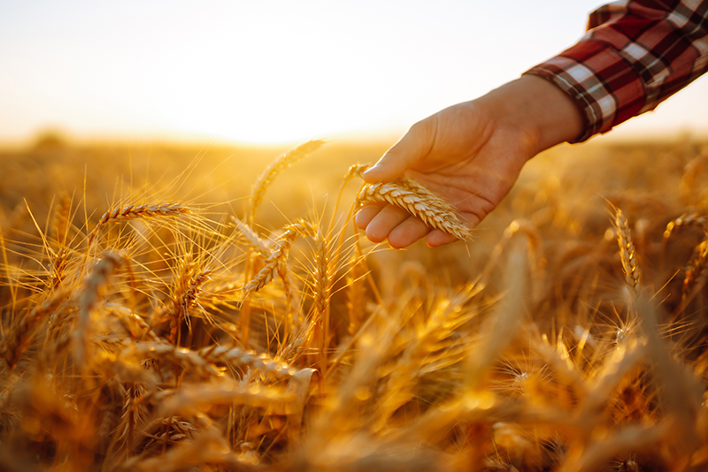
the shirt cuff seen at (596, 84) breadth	9.1 cm
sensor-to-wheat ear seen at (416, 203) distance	23.9 cm
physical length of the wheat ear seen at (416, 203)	8.5 cm
